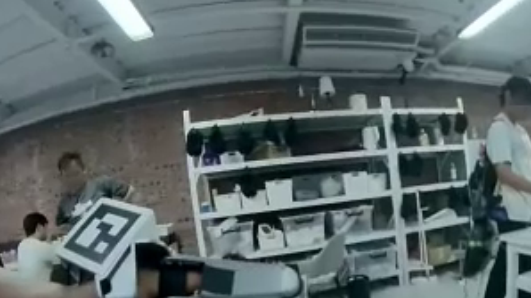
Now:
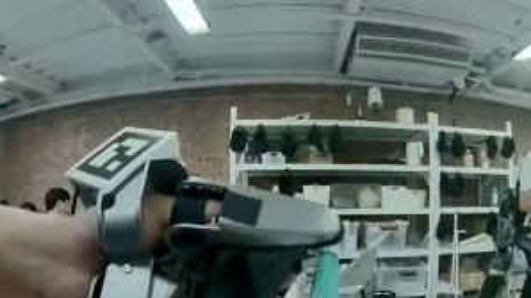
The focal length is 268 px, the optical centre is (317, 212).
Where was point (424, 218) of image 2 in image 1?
[388, 200]
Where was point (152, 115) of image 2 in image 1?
[105, 127]
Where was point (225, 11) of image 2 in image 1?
[168, 14]
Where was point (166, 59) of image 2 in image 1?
[113, 69]
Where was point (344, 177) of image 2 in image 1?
[305, 169]
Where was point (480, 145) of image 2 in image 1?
[434, 124]
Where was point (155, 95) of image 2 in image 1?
[106, 107]
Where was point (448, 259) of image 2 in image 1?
[414, 237]
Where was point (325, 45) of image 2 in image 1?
[272, 39]
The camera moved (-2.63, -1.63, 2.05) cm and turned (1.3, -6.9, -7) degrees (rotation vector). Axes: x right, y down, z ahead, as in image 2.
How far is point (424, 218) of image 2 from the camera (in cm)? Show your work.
Same point in image 1: (388, 200)
Lens distortion: small
Corrected for the turn = (388, 200) rotated by (-1.3, 6.9, 7) degrees = (424, 217)
Shift in y = 217 - 218 = -1 px, too small to triangulate
Depth by eye: about 292.7 cm
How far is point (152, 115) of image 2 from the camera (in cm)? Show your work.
Same point in image 1: (105, 127)
Lens distortion: too large to triangulate
Depth by eye: about 315.4 cm
